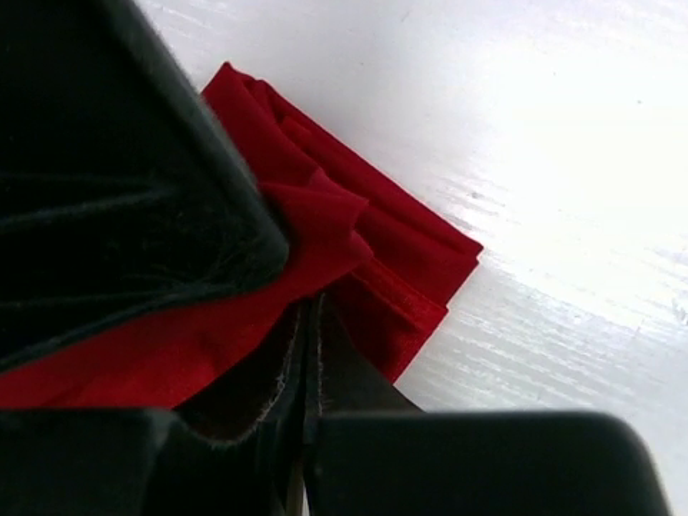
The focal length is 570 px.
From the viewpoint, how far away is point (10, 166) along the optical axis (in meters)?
0.063

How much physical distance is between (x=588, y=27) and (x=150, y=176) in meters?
0.124

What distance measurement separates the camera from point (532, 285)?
0.151m

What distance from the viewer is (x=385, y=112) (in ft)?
0.495

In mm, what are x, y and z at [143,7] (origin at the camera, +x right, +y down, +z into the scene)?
(-56, -70, 153)

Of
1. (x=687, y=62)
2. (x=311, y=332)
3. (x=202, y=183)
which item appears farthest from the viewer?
(x=687, y=62)

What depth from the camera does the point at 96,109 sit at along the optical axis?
0.065 m

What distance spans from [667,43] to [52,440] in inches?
6.49

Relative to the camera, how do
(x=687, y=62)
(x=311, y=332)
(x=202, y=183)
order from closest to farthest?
(x=202, y=183)
(x=311, y=332)
(x=687, y=62)

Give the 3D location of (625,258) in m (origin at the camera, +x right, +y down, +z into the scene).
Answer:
(0.074, 0.000, 0.149)

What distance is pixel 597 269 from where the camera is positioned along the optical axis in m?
0.150

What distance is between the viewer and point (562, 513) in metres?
0.031

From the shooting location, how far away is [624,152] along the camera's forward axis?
0.484 ft

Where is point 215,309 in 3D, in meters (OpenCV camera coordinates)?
(-0.033, 0.013, 0.145)

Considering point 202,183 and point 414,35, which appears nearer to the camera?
point 202,183

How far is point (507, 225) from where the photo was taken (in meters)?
0.151

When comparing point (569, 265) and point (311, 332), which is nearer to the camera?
point (311, 332)

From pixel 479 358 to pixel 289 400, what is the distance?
83mm

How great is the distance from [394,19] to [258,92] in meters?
0.041

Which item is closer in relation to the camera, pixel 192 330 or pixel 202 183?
pixel 202 183

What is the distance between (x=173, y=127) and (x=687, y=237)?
135mm

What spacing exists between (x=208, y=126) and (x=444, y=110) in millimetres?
88

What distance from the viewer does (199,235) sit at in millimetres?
89
